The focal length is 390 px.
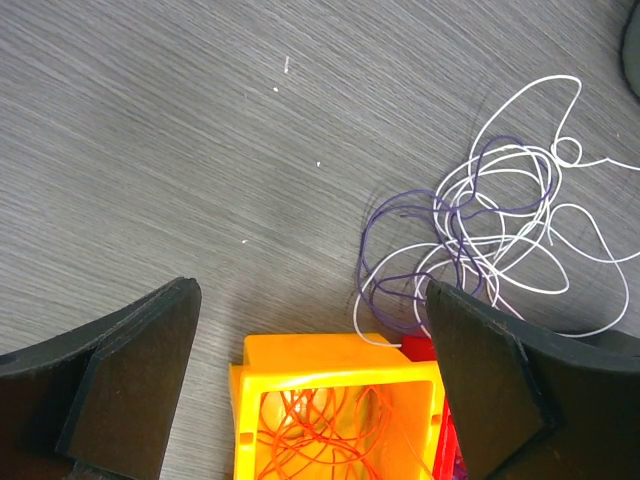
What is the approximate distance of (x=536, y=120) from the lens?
31.3cm

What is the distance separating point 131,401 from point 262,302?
0.18 meters

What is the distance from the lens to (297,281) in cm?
27.6

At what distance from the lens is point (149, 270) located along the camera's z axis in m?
0.25

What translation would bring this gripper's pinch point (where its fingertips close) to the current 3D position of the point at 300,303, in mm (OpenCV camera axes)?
(-11, 25, 130)

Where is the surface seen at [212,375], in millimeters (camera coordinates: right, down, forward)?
(-75, 92, 269)

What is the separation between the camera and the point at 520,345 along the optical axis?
0.09 metres

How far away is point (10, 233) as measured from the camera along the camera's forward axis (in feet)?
0.74

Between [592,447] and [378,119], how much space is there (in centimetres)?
24.5

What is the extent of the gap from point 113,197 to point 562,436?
9.72 inches

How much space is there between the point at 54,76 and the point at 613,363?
280 mm

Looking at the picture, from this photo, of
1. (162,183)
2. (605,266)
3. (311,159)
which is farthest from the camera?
(605,266)

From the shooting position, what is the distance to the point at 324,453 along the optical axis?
294 millimetres

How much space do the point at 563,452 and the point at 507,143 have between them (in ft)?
0.93

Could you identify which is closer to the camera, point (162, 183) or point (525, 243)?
point (162, 183)

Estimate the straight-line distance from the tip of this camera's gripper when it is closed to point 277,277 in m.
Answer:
0.13

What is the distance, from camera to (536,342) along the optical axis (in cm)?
8.7

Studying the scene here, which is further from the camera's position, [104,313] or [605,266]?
[605,266]

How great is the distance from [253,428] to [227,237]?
119 mm

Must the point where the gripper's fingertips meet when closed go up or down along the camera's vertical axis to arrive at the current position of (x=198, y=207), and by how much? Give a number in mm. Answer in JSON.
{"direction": "up", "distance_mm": 40}

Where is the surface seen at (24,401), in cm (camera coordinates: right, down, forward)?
(-4.7, 2.5, 6.1)

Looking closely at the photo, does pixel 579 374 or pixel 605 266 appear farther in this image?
pixel 605 266

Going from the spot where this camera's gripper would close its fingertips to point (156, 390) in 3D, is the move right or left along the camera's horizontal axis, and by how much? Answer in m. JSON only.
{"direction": "left", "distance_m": 0.043}

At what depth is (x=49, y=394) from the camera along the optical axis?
67mm

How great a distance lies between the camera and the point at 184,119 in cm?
24.3

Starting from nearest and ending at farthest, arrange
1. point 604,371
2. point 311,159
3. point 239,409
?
1. point 604,371
2. point 239,409
3. point 311,159

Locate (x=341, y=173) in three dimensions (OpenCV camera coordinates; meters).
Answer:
(0.014, -0.048, 0.275)
